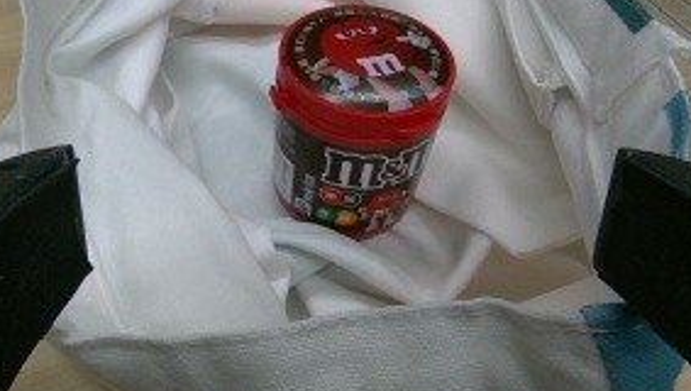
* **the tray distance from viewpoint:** Not in the image.
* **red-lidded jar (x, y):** (x=362, y=118)
